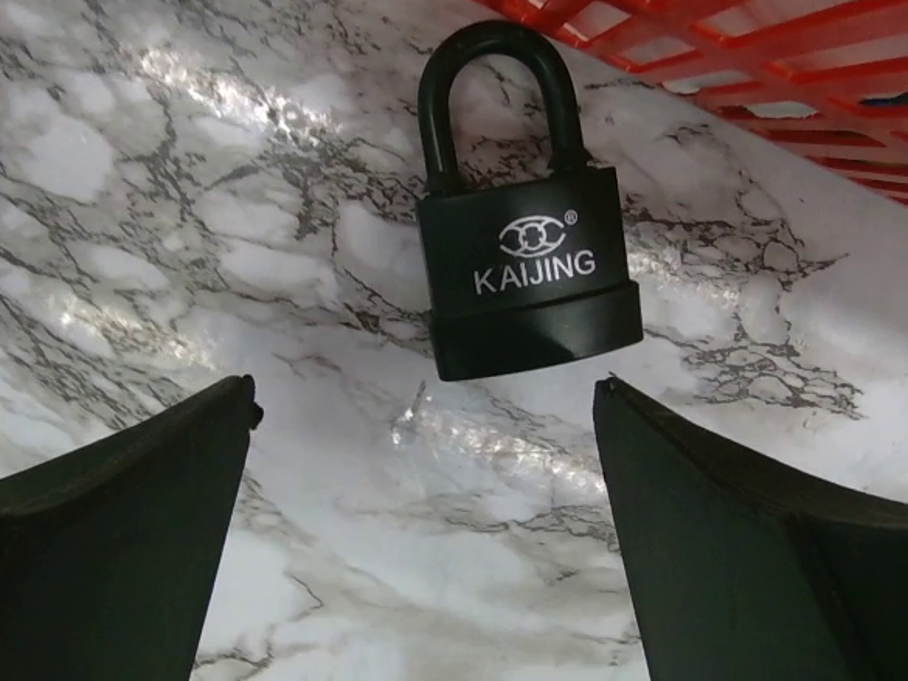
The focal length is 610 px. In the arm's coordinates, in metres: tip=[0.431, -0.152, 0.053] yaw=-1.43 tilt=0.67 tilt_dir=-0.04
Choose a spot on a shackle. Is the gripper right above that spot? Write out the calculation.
Shackle: pixel (486, 38)
Where the gripper would land: (410, 354)
Offset right in the image ≈ 0.020 m
Offset up in the image ≈ 0.086 m
Image right, in the arm's axes = (cos(yaw), sin(yaw)) = (cos(-1.43), sin(-1.43)) = (0.140, -0.990)
Image up, in the arm's axes = (-sin(yaw), cos(yaw)) = (0.990, 0.140)
Move = offset right * image right + offset up * image up = 0.020 * (0.140, -0.990) + 0.086 * (0.990, 0.140) = (0.088, -0.008) m
Goal = tip + move = (0.431, -0.152) + (0.088, -0.008) = (0.519, -0.160) m
Distance to move = sqrt(0.088^2 + (-0.008)^2) = 0.088 m
Lined up (within 0.02 m)? 0.088 >= 0.02, so no
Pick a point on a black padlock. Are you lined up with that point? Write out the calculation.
Black padlock: pixel (531, 286)
Where the gripper would land: (410, 354)
Offset right in the image ≈ 0.029 m
Offset up in the image ≈ 0.024 m
Image right, in the arm's axes = (cos(yaw), sin(yaw)) = (cos(-1.43), sin(-1.43)) = (0.140, -0.990)
Image up, in the arm's axes = (-sin(yaw), cos(yaw)) = (0.990, 0.140)
Move = offset right * image right + offset up * image up = 0.029 * (0.140, -0.990) + 0.024 * (0.990, 0.140) = (0.028, -0.025) m
Goal = tip + move = (0.431, -0.152) + (0.028, -0.025) = (0.459, -0.177) m
Distance to move = sqrt(0.028^2 + (-0.025)^2) = 0.038 m
Lined up (within 0.02 m)? 0.038 >= 0.02, so no
